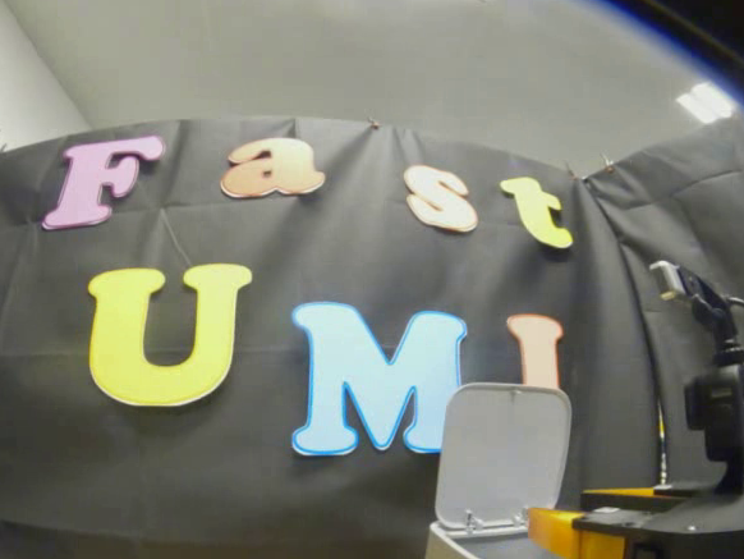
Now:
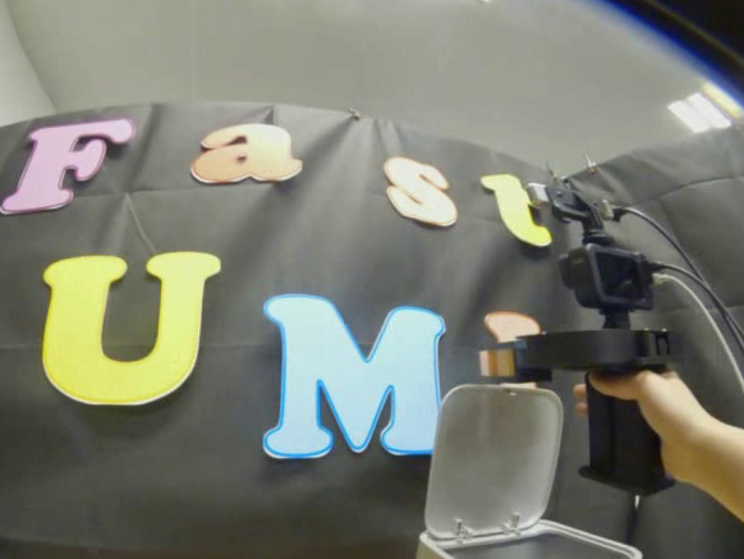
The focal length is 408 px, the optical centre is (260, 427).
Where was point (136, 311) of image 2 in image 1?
[174, 319]
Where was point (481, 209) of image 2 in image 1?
[501, 213]
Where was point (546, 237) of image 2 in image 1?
[567, 238]
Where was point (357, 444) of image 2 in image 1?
[381, 442]
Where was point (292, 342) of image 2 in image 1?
[319, 346]
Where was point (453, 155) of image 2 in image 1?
[472, 160]
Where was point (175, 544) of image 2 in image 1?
[210, 535]
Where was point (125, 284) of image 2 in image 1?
[164, 295]
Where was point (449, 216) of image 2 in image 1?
[469, 222]
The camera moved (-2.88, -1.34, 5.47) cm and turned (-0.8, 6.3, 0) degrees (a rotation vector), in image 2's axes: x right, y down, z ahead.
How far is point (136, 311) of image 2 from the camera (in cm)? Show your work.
Same point in image 1: (174, 319)
Lens distortion: too large to triangulate
Depth by eye ≈ 72.3 cm
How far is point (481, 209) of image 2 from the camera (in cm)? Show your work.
Same point in image 1: (501, 213)
Lens distortion: too large to triangulate
Depth by eye ≈ 85.2 cm
